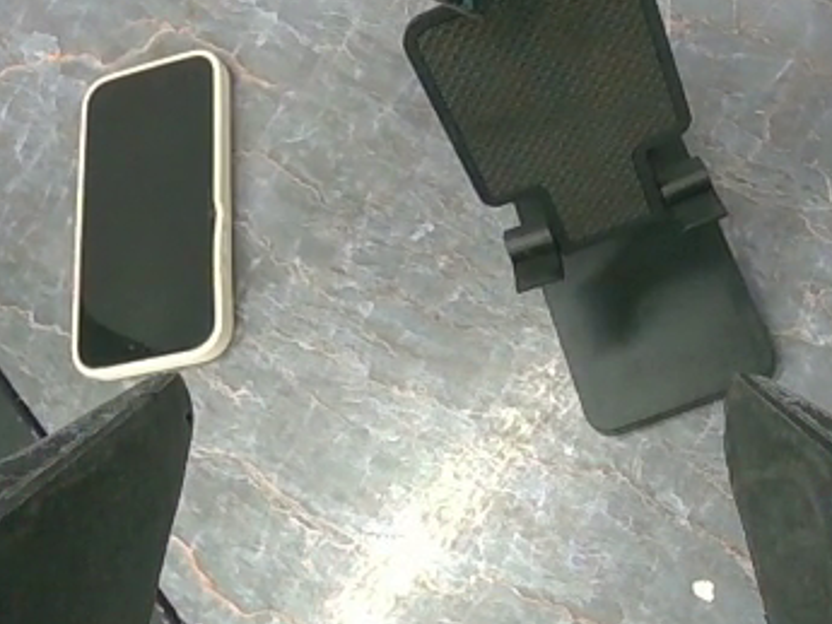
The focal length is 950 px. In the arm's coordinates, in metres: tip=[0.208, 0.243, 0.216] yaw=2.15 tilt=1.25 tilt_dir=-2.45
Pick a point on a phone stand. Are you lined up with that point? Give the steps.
Phone stand: pixel (555, 85)
Spot straight below the gripper: (639, 523)
Error right in the picture: about -0.001 m
Error up in the picture: about 0.110 m
Picture right, in the arm's axes = (cos(yaw), sin(yaw)) = (cos(2.15), sin(2.15)) = (-0.547, 0.837)
Picture up, in the arm's axes = (-sin(yaw), cos(yaw)) = (-0.837, -0.547)
Move = error right * picture right + error up * picture up = -0.001 * (-0.547, 0.837) + 0.110 * (-0.837, -0.547) = (-0.092, -0.061) m
New position = tip + move = (0.208, 0.243) + (-0.092, -0.061) = (0.116, 0.182) m
Distance to move = sqrt((-0.092)^2 + (-0.061)^2) = 0.110 m
Lined up (within 0.02 m)? 0.110 >= 0.02, so no
